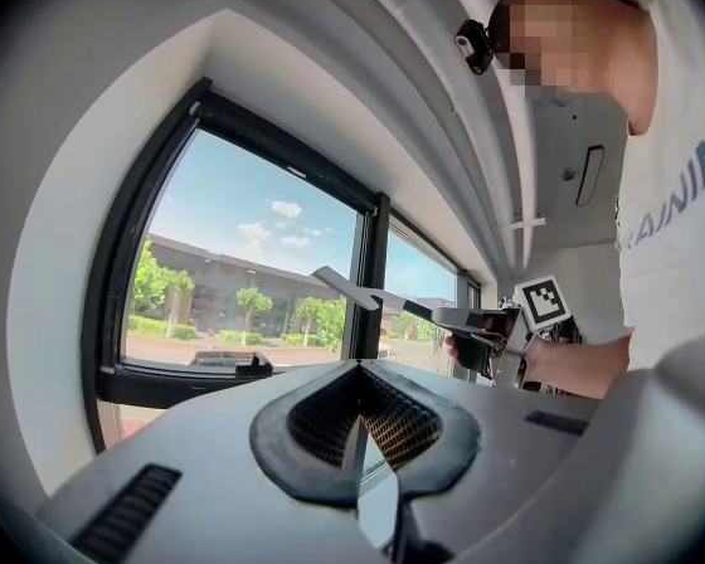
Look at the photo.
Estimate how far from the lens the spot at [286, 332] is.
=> Roughly 26.7 inches
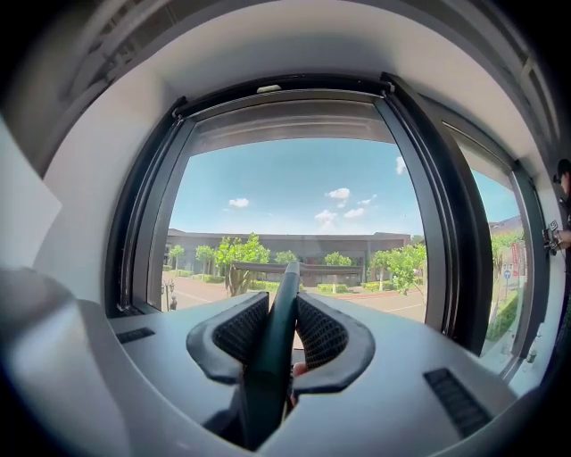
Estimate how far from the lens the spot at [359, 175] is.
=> Roughly 11.5 inches
